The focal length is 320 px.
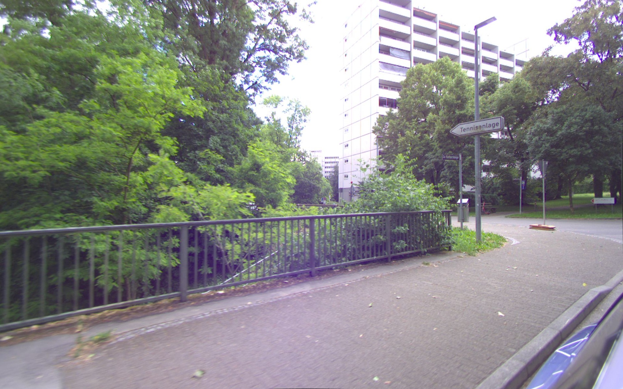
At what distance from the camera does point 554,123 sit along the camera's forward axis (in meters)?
23.9

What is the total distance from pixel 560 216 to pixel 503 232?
14524 millimetres

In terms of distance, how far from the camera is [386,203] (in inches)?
268

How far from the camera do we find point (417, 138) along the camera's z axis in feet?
111

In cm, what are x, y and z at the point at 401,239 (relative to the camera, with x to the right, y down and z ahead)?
(197, 98, 675)

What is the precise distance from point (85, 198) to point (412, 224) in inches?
355

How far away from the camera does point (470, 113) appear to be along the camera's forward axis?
2864cm

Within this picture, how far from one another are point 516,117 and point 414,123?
36.9 feet

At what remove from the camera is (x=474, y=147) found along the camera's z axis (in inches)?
1092

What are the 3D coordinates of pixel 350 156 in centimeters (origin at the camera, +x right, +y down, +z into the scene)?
(738, -562, 5483)

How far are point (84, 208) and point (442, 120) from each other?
29.3m

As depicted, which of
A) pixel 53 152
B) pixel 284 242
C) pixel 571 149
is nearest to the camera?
pixel 53 152

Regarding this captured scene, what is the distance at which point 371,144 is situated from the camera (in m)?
49.1

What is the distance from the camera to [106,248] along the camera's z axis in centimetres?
915

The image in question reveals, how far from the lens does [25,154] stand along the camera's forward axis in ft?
27.3

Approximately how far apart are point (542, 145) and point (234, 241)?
77.8 ft

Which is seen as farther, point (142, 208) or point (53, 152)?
point (142, 208)

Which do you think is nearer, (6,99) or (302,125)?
(6,99)

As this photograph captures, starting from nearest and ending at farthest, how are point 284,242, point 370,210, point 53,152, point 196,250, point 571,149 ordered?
point 370,210, point 53,152, point 196,250, point 284,242, point 571,149

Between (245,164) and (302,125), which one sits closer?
(245,164)

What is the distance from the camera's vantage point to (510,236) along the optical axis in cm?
1009

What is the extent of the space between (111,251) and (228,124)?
894 cm

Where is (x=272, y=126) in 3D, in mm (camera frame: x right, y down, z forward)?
(-4523, -7962, 41394)
